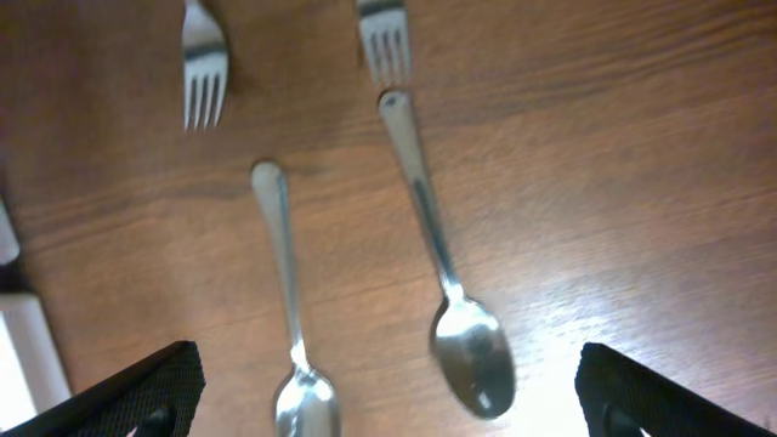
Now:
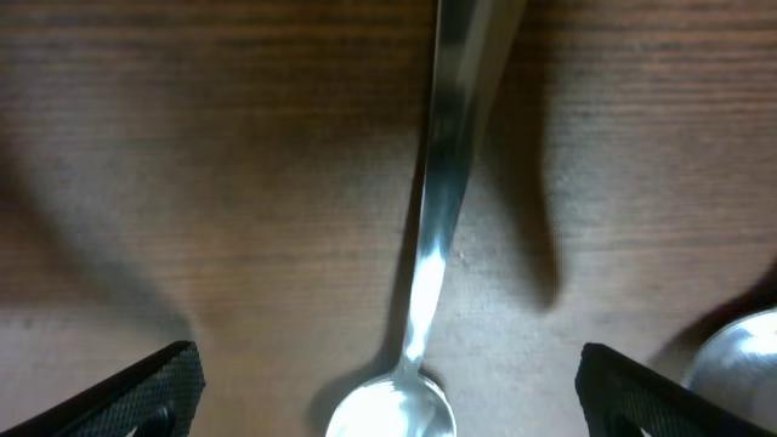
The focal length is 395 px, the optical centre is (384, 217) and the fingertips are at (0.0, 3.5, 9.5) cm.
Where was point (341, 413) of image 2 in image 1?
[278, 411]
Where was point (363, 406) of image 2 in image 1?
[286, 404]
